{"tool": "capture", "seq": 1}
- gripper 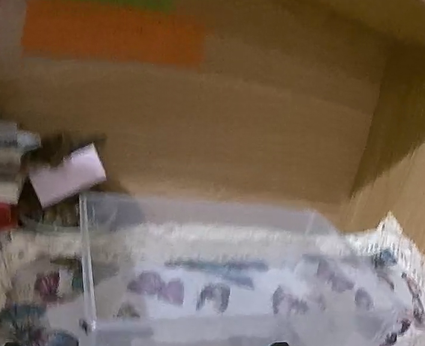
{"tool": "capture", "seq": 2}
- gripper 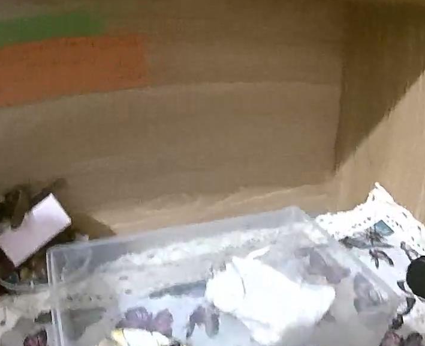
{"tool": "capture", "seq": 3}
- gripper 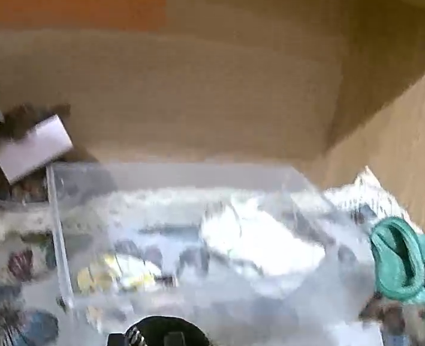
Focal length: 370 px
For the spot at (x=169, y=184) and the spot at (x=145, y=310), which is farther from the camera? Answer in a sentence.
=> The spot at (x=169, y=184) is further.
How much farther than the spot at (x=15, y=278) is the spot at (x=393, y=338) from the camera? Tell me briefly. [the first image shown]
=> Looks like 8.5 cm.
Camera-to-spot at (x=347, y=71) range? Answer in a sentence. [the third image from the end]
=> I'd estimate 52.7 cm.
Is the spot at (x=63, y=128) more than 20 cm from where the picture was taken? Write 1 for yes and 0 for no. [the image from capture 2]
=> 1
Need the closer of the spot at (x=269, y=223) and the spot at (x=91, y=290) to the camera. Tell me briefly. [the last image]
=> Going with the spot at (x=91, y=290).
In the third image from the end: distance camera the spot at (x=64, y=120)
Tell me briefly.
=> 39.2 cm or so.
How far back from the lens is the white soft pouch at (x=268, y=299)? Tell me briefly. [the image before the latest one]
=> About 29.3 cm from the camera.
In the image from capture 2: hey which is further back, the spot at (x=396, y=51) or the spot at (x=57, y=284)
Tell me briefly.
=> The spot at (x=396, y=51), by depth.
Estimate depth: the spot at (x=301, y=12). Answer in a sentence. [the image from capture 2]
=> I'd estimate 48.3 cm.
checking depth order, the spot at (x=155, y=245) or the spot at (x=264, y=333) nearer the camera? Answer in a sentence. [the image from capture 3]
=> The spot at (x=264, y=333) is closest.
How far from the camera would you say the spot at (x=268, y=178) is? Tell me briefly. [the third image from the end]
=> Maybe 53.8 cm.
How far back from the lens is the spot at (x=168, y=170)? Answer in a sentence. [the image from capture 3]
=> I'd say 33.9 cm.
